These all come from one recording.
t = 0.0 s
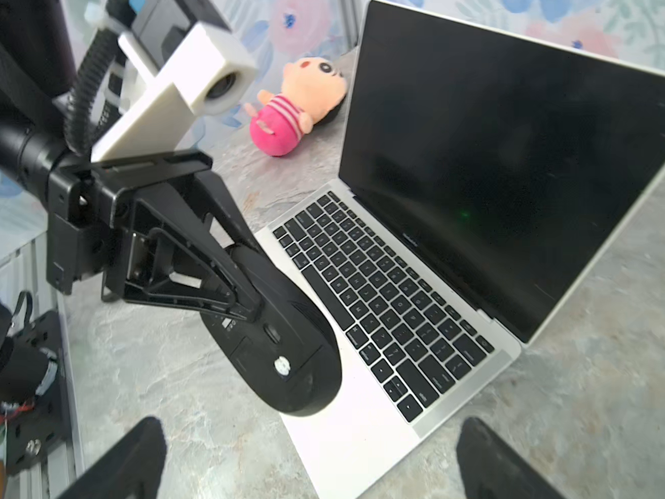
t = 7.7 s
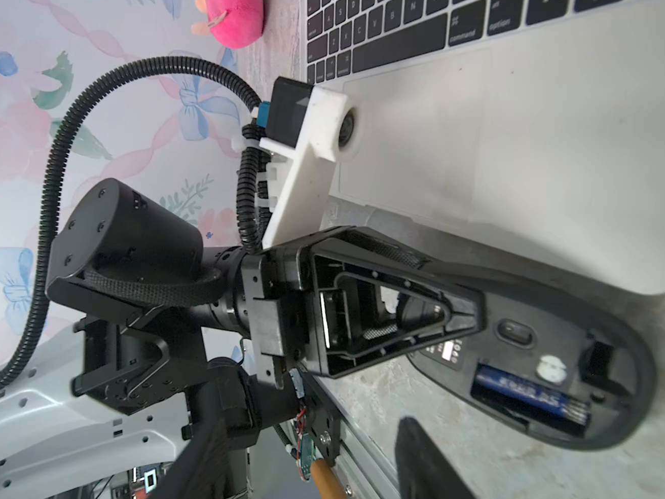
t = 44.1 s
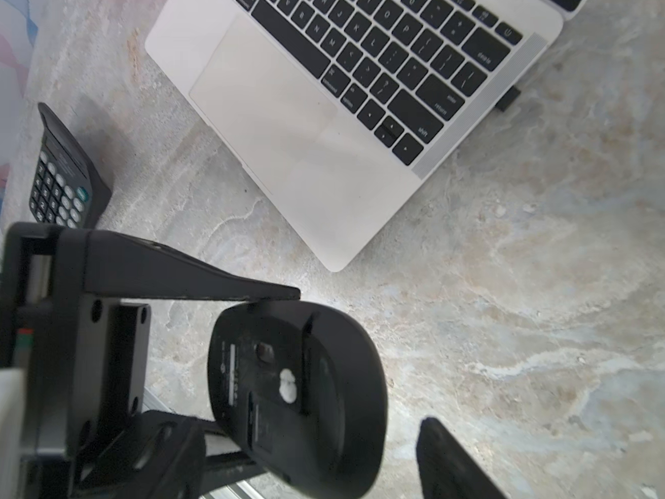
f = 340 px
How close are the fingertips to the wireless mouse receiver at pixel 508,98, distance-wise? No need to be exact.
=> around 9in
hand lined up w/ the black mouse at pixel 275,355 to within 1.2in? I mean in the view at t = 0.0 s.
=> no
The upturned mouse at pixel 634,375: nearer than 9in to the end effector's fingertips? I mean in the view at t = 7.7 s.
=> yes
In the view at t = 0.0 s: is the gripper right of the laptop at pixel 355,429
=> no
